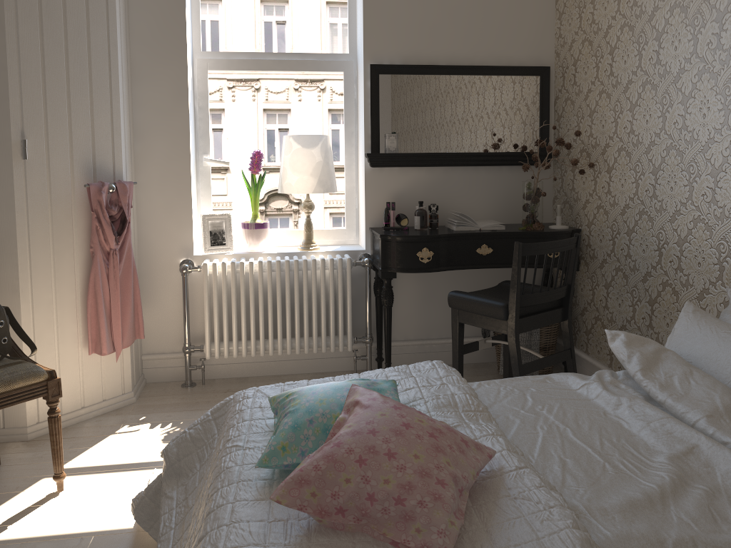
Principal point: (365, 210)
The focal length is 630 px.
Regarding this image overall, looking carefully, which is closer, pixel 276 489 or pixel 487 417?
pixel 276 489

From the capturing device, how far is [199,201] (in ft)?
12.1

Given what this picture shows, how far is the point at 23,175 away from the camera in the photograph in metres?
2.71

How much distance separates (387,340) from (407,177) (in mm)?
922

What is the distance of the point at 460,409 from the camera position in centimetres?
168

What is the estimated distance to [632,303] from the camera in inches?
115

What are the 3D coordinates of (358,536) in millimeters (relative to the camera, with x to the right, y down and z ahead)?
(-14, 608, 1175)

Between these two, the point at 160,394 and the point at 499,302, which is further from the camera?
the point at 160,394

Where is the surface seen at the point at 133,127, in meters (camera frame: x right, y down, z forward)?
(-1.23, -0.44, 3.35)

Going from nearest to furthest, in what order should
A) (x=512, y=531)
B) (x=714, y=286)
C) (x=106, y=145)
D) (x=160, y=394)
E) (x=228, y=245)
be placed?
(x=512, y=531), (x=714, y=286), (x=106, y=145), (x=160, y=394), (x=228, y=245)

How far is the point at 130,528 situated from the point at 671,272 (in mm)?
2273

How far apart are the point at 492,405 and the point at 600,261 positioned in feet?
5.30

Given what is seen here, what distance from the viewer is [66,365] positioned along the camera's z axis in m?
2.89

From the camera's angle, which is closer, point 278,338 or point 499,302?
point 499,302

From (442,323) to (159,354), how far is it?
63.0 inches

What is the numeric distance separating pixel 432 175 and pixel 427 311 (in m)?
0.79

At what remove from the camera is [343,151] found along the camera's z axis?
12.4 ft

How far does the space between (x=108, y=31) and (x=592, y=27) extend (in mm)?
2404

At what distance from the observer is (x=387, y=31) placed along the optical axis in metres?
3.51

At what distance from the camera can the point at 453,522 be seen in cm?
113

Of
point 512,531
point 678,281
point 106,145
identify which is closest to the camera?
point 512,531

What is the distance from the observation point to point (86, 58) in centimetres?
291

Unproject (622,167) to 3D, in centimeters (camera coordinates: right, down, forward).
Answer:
(122, -21, 299)
